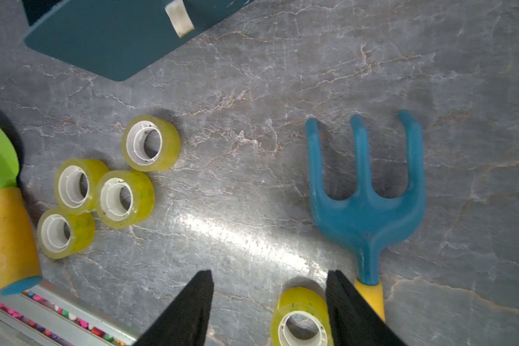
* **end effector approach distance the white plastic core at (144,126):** 10.8cm
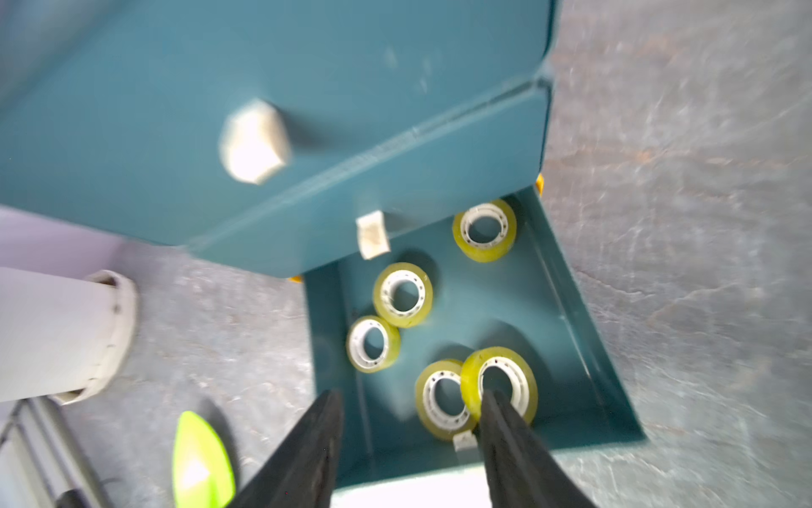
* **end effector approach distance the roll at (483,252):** 13.9cm
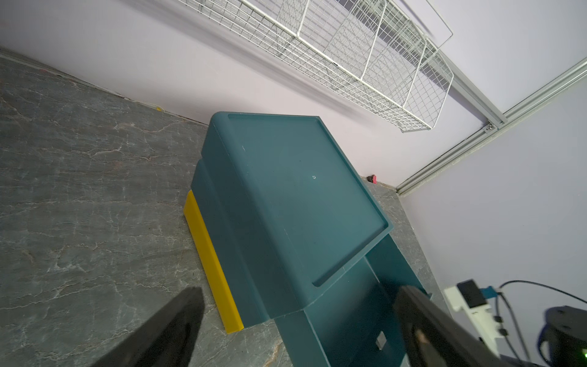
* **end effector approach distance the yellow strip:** 14.7cm
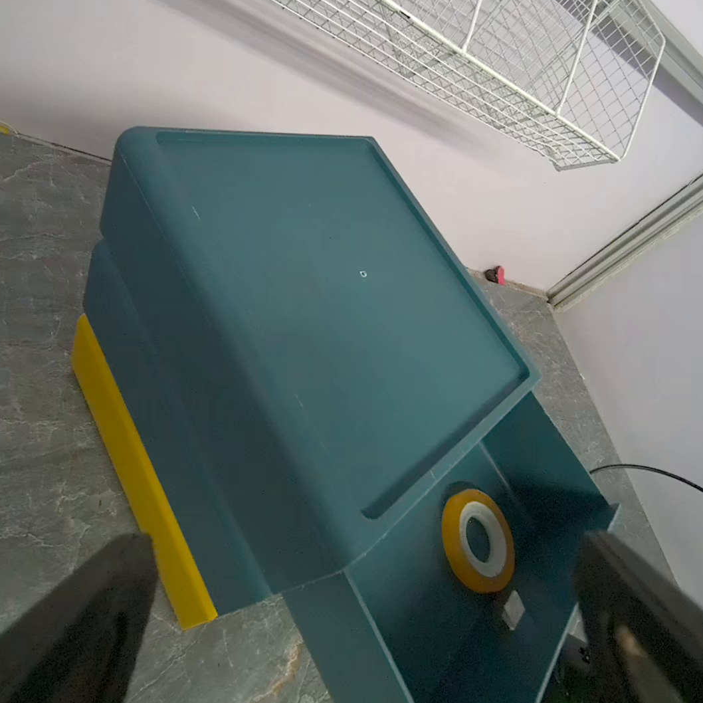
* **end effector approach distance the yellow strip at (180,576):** 11.4cm
